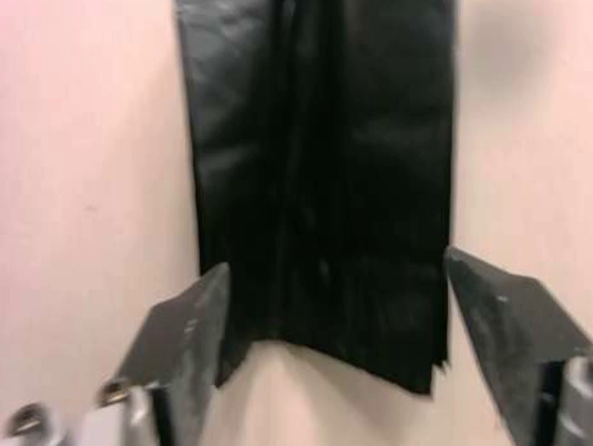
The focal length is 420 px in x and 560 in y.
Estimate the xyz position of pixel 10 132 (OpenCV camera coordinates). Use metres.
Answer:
(-0.376, -0.088, 0.553)

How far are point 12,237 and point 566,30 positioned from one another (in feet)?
2.248

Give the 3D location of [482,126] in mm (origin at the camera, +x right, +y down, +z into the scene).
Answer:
(184, -72, 407)

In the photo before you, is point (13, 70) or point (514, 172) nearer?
point (514, 172)

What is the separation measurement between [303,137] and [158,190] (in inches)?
8.37

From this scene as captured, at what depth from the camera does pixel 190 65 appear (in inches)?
13.46

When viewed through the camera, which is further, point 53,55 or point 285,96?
point 53,55

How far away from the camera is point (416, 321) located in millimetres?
353

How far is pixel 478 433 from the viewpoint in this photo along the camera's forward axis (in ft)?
1.441

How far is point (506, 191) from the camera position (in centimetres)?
40.8

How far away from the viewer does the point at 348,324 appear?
1.294 ft

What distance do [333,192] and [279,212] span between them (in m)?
0.055

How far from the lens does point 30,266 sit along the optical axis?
1.874 feet

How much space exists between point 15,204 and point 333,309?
45.3 cm

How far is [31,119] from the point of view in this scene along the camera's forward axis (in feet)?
1.779

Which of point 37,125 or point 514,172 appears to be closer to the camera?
point 514,172

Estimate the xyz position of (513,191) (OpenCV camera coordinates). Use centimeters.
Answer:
(21.5, -2.3, 40.6)

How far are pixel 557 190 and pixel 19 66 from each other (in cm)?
63.7

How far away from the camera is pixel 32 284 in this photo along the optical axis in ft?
1.883

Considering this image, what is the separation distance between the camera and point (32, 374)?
59.3cm

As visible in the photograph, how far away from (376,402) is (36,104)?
1.661ft
